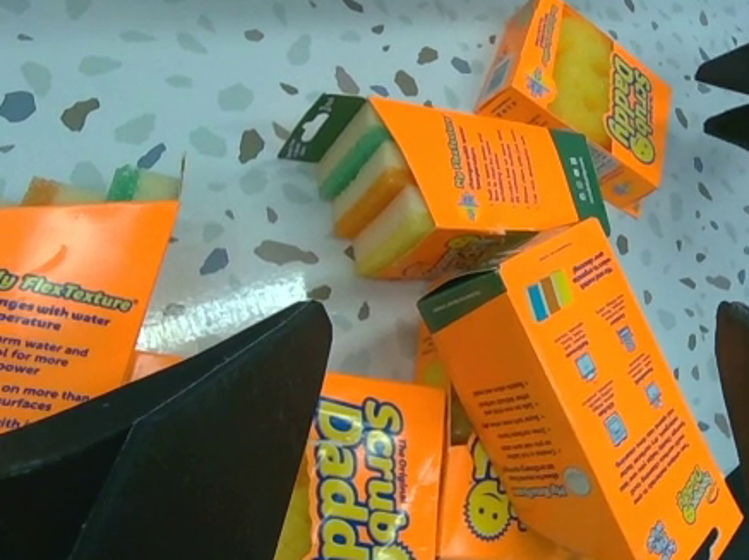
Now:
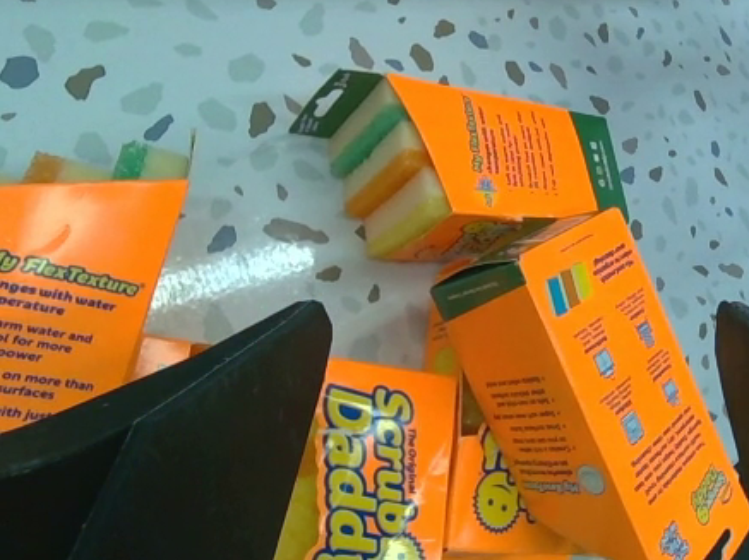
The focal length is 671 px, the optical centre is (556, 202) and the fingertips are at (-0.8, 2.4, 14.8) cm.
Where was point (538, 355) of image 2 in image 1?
[521, 360]
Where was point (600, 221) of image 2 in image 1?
[579, 231]
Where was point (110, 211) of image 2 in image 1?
[104, 231]
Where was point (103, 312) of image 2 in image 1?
[98, 327]
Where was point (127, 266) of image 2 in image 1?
[121, 283]
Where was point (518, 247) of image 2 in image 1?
[499, 257]
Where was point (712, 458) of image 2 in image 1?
[697, 459]
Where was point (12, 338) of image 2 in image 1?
[11, 352]
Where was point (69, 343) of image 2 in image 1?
[65, 357]
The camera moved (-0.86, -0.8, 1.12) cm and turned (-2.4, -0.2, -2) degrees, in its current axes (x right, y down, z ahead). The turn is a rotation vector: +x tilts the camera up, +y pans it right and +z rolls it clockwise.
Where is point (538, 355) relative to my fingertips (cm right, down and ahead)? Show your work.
In image 1: (521, 360)
Lens distortion: small
With the camera's turn undone = (521, 360) rotated by (2.4, 0.2, 2) degrees = (519, 329)
Parallax in y = 329 − 355 = -26 px
Pixels from centre = 329 − 202 = 127 px
Depth = (focal length × move down − pixels from centre × move ahead) / parallax = (671 × (-0.8) − 127 × 1.12) / (-26) = (-536.8 − 142.24) / (-26) = -679.04 / (-26) = 26.1 cm
Right of the camera = (x − centre x) × depth / focal length = (538 − 556) × 26.1 / 671 = -0.7 cm
Down from the camera = (y − centre y) × depth / focal length = (355 − 202) × 26.1 / 671 = 6.0 cm
Offset = (right, down, depth) − fingertips = (-0.7, 6.0, 26.1) − (-0.8, 2.4, 14.8) = (0.1, 3.6, 11.3) cm
Between the fingers? no
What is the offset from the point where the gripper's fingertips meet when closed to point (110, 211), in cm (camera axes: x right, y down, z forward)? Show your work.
In image 1: (104, 231)
Lens distortion: small
With the camera's turn undone = (104, 231) rotated by (2.4, 0.2, 2) degrees = (107, 187)
Parallax in y = 187 − 211 = -24 px
Pixels from centre = 187 − 202 = -15 px
Depth = (focal length × move down − pixels from centre × move ahead) / parallax = (671 × (-0.8) − (-15) × 1.12) / (-24) = (-536.8 − (-16.8)) / (-24) = -520 / (-24) = 21.7 cm
Right of the camera ≈ -14.6 cm
Down from the camera ≈ 0.3 cm
Offset = (right, down, depth) − fingertips = (-14.6, 0.3, 21.7) − (-0.8, 2.4, 14.8) = (-13.8, -2.1, 6.9) cm
Between the fingers? no
